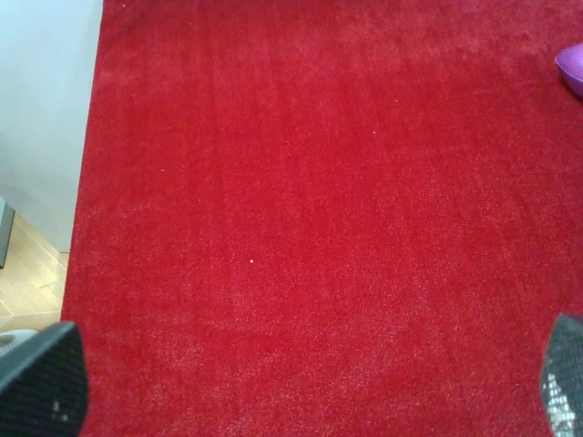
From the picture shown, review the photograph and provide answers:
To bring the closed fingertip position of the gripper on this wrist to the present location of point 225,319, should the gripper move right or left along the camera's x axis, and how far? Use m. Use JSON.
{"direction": "left", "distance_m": 0.050}

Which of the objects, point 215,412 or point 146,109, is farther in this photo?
point 146,109

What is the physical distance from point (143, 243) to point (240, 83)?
175mm

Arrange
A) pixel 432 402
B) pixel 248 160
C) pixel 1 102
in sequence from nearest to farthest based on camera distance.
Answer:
pixel 432 402, pixel 248 160, pixel 1 102

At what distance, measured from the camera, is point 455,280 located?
1.172 feet

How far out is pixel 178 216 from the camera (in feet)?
1.352

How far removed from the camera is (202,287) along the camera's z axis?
0.376 m

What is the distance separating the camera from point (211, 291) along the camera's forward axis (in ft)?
1.224

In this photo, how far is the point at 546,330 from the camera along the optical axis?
333 millimetres

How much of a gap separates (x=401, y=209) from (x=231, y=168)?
13.5cm

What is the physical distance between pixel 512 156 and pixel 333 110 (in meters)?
0.143

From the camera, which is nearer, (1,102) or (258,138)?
(258,138)

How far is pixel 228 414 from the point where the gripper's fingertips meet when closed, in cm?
22.3

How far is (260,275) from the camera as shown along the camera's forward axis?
37.6 centimetres

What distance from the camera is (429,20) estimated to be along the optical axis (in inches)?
20.02

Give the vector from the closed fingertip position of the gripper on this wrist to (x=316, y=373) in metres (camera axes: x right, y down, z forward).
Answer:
(0.009, 0.063, 0.210)

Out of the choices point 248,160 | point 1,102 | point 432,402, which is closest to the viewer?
point 432,402

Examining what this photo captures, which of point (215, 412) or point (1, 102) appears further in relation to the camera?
point (1, 102)

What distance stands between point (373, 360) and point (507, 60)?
286mm

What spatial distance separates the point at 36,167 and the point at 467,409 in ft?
2.861

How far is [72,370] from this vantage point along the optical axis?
11.5 centimetres

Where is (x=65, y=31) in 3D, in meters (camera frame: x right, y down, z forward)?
(-0.298, -0.242, 0.720)

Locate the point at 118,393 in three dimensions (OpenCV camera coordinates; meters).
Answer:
(-0.107, 0.106, 0.337)

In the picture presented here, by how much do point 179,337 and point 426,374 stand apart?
15.4 cm

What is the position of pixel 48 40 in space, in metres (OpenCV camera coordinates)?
(-0.324, -0.234, 0.731)

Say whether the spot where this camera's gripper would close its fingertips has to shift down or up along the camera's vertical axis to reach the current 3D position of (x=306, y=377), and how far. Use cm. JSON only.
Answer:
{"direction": "down", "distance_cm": 6.5}

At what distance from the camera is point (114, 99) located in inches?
19.39
